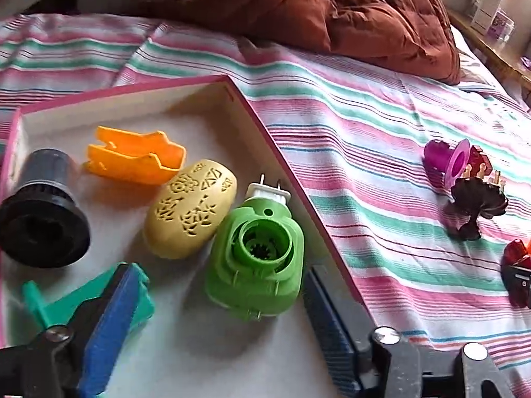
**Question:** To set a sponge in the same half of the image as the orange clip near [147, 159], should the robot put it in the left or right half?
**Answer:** left

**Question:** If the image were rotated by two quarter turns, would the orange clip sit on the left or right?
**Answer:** right

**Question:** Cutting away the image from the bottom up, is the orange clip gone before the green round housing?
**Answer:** no

